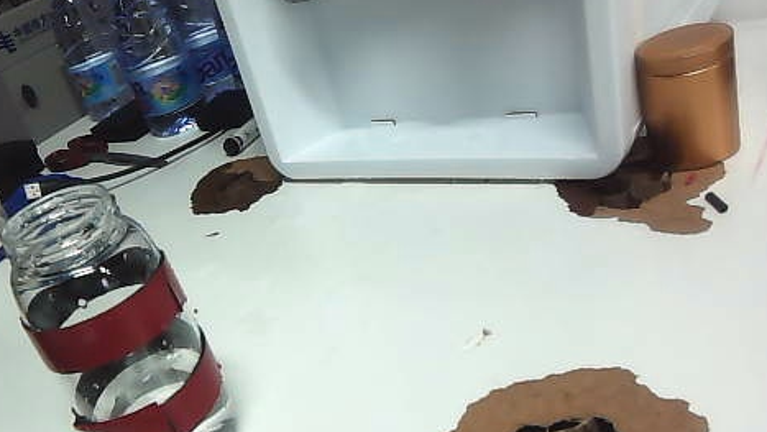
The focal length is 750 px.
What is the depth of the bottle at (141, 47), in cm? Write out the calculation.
Physical size ~ 6.0 cm
Opposite edges: (120, 56), (178, 33)
Size in pixels = sqrt((178 - 120)**2 + (56 - 33)**2) = 62 px
Distance = focal length * physical size / size in pixels = 750 * 6.0 / 62 = 72.6 cm
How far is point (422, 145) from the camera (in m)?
0.494
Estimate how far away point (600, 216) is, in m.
0.393
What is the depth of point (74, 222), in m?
0.285
